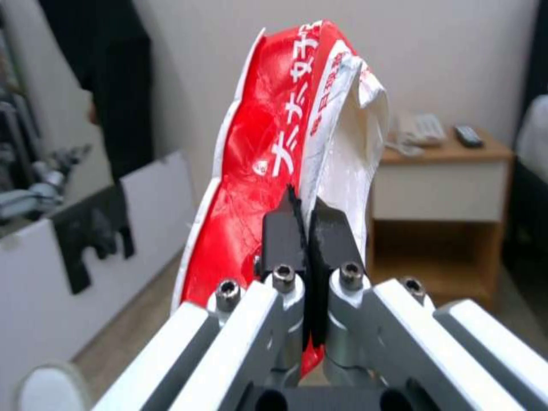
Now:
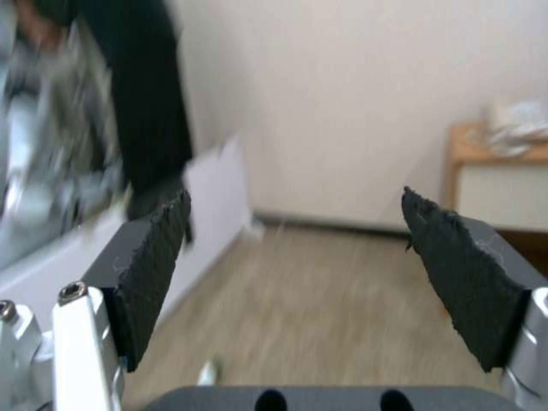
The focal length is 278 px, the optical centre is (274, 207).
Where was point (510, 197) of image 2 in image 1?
[410, 193]
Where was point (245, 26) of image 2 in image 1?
[186, 44]
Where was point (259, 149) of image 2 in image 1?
[206, 161]
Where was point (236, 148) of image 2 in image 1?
[183, 161]
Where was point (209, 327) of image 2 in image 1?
[152, 336]
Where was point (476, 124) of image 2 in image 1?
[390, 131]
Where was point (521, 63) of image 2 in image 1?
[421, 80]
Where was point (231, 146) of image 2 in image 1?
[178, 159]
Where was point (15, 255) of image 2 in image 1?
out of view
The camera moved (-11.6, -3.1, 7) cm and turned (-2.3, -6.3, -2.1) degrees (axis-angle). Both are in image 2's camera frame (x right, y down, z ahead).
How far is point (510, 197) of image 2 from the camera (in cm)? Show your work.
Same point in image 1: (410, 193)
Lens distortion: small
With the camera's turn undone = (410, 193) rotated by (2.3, 6.3, 2.1) degrees = (451, 186)
Shift in x = 451 − 510 = -59 px
Pixels from centre = 451 − 274 = 177 px
Depth = (focal length × move right − pixels from centre × move ahead) / shift = (278 × (-11.6) − 177 × 7) / (-59) = (-3224.8 − 1239) / (-59) = -4463.8 / (-59) = 75.7 cm
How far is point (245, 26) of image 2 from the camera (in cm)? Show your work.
Same point in image 1: (186, 44)
Lens distortion: small, but non-square pixels can throw off triangulation
Estimated depth ≈ 127.4 cm
